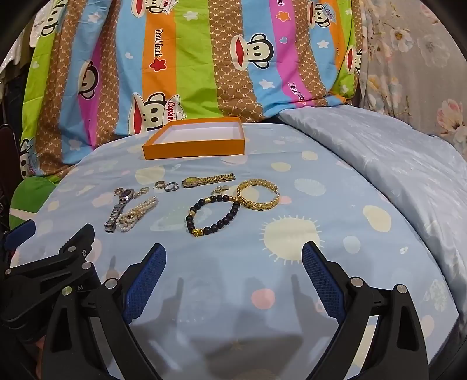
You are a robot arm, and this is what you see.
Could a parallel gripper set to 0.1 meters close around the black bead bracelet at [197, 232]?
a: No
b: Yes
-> b
